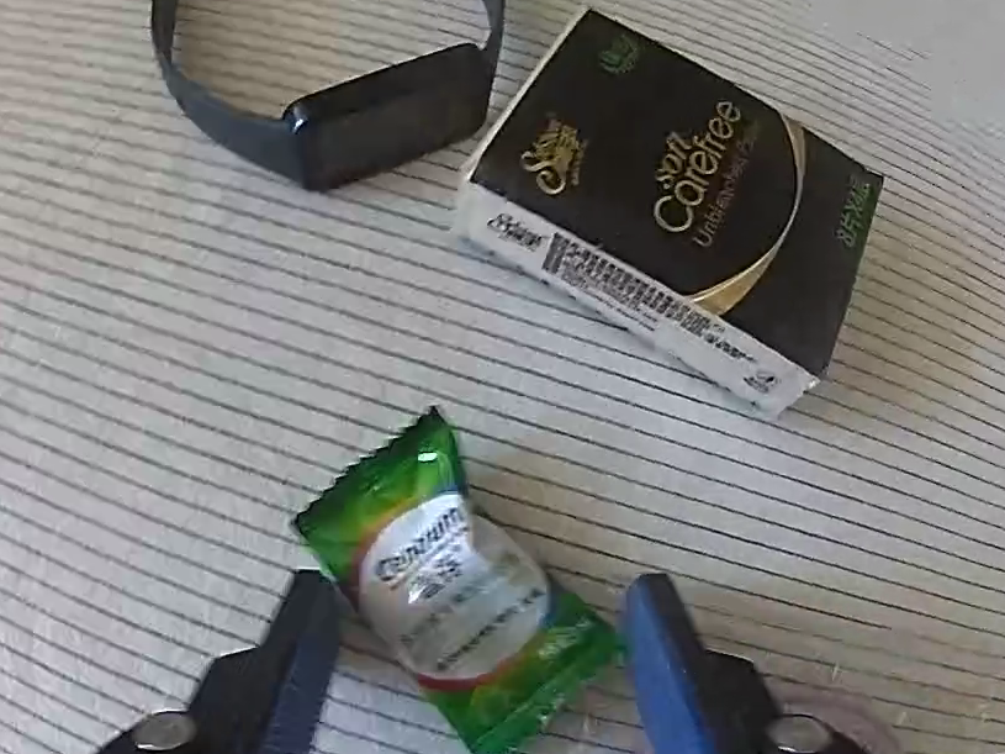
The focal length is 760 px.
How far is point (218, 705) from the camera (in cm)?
8.0
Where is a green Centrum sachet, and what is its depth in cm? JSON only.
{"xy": [493, 638], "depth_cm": 11.3}
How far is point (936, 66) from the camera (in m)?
0.192
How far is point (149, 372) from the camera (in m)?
0.136
